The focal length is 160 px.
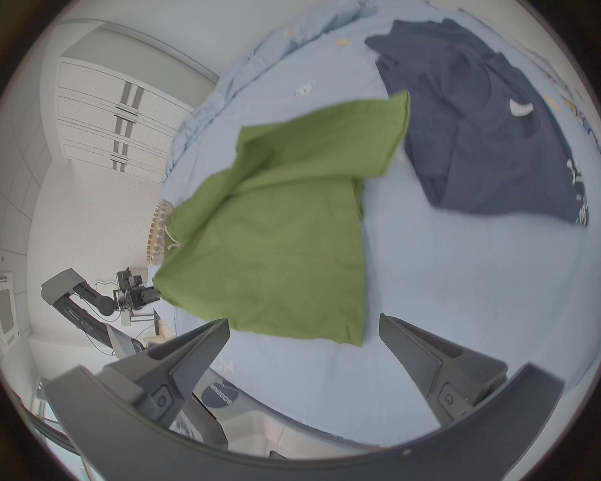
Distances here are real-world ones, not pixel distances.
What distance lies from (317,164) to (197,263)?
0.999 feet

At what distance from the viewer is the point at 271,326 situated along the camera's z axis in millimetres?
198

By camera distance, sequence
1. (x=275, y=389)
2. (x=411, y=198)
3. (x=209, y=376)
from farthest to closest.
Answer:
(x=209, y=376) → (x=275, y=389) → (x=411, y=198)

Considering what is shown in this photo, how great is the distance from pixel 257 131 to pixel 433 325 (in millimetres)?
295

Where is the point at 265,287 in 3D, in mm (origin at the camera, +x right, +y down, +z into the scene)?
(-47, 64, 215)

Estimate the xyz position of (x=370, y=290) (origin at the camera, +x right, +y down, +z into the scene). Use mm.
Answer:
(69, 48, 147)

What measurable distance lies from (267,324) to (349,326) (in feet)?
0.368

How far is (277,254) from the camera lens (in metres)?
0.207

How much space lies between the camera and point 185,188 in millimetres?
550

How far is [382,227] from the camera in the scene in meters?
0.150

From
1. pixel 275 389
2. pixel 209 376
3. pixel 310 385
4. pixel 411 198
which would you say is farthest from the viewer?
pixel 209 376

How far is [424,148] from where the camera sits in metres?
0.124

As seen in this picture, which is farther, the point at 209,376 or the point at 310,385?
the point at 209,376

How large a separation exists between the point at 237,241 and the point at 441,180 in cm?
27.2

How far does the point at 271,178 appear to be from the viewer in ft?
0.645

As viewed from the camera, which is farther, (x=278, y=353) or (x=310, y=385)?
(x=278, y=353)

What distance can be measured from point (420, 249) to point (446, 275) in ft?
0.110

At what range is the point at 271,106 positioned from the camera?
30.8 cm

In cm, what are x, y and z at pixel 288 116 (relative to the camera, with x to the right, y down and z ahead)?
(-2.2, -23.9, 26.4)

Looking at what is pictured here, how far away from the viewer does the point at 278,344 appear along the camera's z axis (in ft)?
0.644

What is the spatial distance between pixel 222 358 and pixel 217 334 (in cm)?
29.4

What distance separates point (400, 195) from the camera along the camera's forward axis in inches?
5.66
